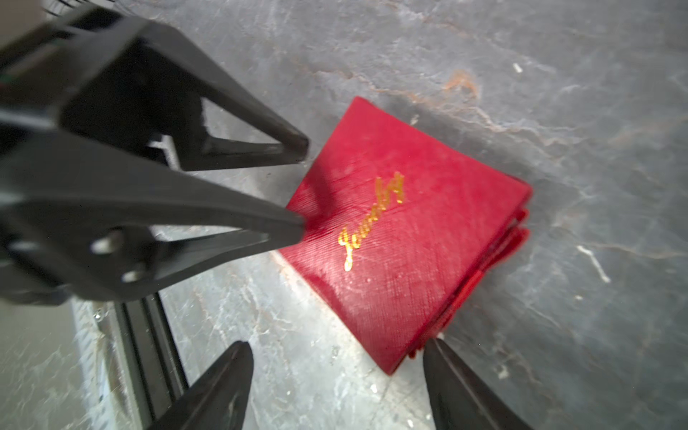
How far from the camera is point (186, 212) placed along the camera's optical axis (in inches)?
2.93

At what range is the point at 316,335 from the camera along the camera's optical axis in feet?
0.485

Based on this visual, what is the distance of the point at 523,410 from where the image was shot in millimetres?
103

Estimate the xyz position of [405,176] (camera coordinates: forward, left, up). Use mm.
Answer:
(101, -29, 15)

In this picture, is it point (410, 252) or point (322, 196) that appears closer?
point (410, 252)

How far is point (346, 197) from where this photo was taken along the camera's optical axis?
111mm

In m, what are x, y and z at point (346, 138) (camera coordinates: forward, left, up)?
(0.116, -0.005, 0.034)

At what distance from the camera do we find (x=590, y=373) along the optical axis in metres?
0.096

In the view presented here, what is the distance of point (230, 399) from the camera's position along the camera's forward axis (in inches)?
3.11

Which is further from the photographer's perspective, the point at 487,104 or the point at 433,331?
the point at 487,104

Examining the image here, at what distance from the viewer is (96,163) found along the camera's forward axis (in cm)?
6.3

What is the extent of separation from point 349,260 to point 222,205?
0.056 metres

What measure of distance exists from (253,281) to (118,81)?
12.7 centimetres

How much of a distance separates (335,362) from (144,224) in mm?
118

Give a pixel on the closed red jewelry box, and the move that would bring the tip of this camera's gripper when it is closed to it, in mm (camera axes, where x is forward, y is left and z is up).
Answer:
[402,230], offset (3, -26, 44)

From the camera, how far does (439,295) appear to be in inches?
3.51

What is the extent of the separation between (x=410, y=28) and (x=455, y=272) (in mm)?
141
